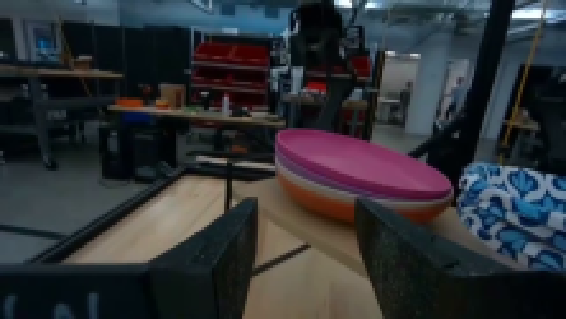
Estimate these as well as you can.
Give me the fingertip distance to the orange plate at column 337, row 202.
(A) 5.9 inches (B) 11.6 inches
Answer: A
